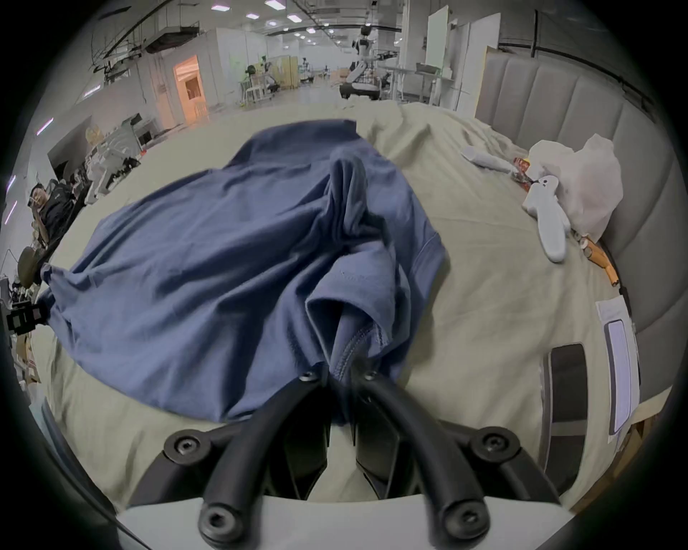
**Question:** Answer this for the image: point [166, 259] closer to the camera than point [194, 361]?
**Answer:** No.

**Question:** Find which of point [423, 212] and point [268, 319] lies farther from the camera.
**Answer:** Point [423, 212].

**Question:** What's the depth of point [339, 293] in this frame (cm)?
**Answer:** 10.6 centimetres.

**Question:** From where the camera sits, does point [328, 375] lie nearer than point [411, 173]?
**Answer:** Yes.

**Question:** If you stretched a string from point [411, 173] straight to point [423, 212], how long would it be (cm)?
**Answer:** 9.7 centimetres.

